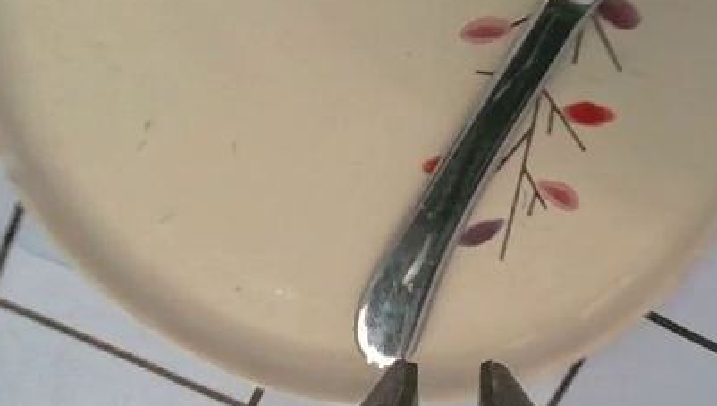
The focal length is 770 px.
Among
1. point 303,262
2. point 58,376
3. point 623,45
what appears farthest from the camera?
point 58,376

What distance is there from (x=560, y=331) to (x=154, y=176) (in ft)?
0.392

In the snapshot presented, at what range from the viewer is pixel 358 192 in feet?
0.698

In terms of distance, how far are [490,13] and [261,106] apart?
6.4 centimetres

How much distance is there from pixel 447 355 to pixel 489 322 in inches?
0.60

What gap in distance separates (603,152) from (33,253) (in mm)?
163

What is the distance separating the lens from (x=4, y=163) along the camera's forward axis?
0.690 feet

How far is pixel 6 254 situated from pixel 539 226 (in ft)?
0.496

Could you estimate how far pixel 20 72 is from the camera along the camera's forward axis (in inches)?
8.36

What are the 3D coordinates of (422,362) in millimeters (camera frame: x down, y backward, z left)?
(46, -220, -19)

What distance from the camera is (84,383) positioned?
23.9 centimetres

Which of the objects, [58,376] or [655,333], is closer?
[655,333]

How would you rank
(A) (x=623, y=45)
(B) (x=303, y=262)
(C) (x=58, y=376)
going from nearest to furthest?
(A) (x=623, y=45), (B) (x=303, y=262), (C) (x=58, y=376)

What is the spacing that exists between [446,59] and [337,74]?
28mm

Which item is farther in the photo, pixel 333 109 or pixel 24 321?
pixel 24 321

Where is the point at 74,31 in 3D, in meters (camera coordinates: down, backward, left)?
(-0.042, -0.210, 0.071)

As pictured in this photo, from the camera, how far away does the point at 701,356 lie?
0.720ft

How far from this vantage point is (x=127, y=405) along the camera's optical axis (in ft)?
0.786

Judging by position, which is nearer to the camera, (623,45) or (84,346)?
(623,45)

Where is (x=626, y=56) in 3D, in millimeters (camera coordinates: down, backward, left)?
(-38, -198, -70)

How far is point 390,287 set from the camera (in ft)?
0.711

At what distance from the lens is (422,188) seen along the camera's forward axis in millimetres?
210

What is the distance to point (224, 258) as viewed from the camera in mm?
220
